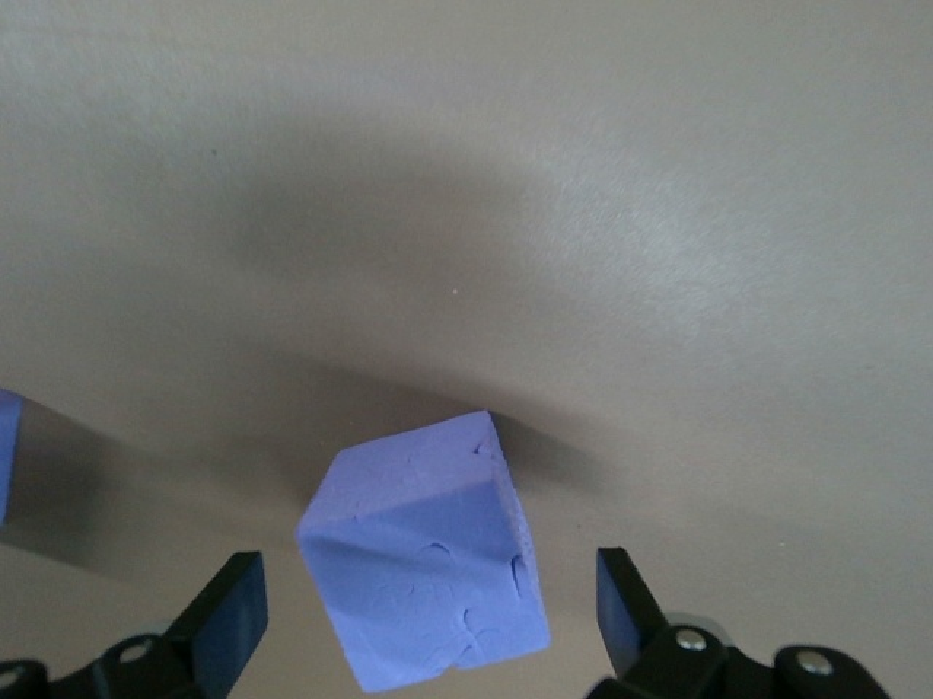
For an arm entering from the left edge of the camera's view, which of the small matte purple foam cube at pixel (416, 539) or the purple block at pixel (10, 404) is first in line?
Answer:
the purple block
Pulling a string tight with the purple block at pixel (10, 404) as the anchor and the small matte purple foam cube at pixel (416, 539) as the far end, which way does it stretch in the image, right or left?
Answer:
right
